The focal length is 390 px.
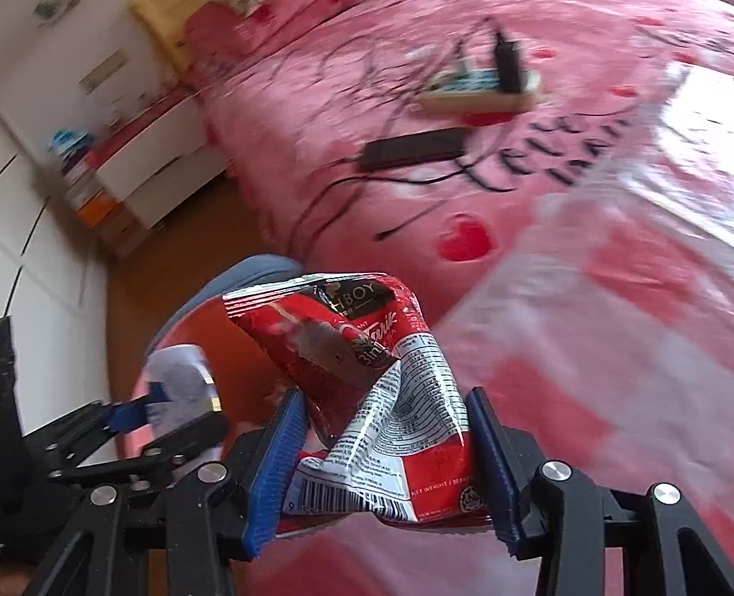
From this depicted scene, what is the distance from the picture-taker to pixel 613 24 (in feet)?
1.80

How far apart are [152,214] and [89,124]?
644 mm

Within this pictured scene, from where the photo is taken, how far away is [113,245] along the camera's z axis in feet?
5.08

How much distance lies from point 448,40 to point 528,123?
439 millimetres

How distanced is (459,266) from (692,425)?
218mm

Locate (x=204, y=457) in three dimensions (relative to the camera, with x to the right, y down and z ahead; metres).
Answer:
(-0.086, 0.083, 0.179)

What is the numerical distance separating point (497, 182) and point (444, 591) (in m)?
0.35

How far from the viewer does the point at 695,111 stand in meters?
0.21

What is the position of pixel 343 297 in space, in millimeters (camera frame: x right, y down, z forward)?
(-8, 0, 131)

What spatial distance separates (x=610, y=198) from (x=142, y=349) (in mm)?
1376

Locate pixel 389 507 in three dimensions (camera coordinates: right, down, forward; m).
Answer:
(0.005, 0.049, 0.082)

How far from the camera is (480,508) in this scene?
0.08 metres

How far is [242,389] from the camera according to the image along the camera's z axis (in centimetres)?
41.8

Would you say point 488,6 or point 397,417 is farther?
point 488,6

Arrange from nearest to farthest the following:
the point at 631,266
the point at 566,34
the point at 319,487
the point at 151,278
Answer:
1. the point at 319,487
2. the point at 631,266
3. the point at 566,34
4. the point at 151,278

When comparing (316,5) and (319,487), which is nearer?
(319,487)

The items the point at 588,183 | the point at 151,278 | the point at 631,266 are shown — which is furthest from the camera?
the point at 151,278

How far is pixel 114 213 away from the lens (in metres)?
1.46

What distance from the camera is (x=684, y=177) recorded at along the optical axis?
17.8 centimetres

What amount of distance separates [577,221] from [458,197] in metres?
0.18

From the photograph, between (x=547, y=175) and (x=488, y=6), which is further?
(x=488, y=6)

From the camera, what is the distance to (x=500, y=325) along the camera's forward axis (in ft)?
0.56

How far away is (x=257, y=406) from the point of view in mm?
435
